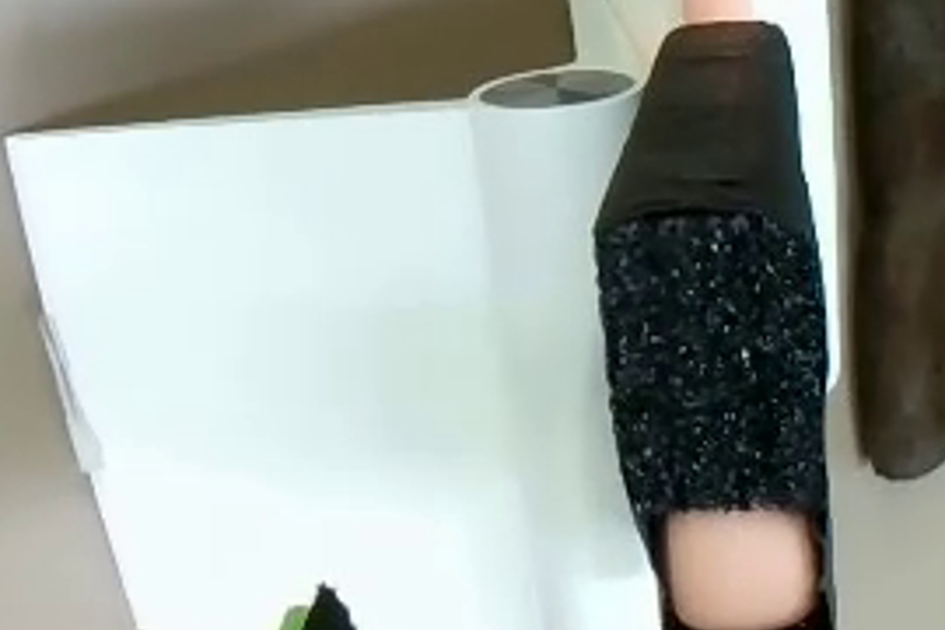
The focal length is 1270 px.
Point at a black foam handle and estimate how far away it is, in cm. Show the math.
Pixel: (715, 393)
Opposite edges: (618, 448), (823, 425)
Span in the image = √((823 - 618)² + (448 - 425)²) = 206 px
Actual span ≈ 2.0 cm
Distance = focal length × actual span / span in the image = 1270 × 2.0 / 206 = 12.3 cm
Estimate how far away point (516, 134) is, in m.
0.174
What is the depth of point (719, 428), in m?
0.120
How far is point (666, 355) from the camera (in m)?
0.118
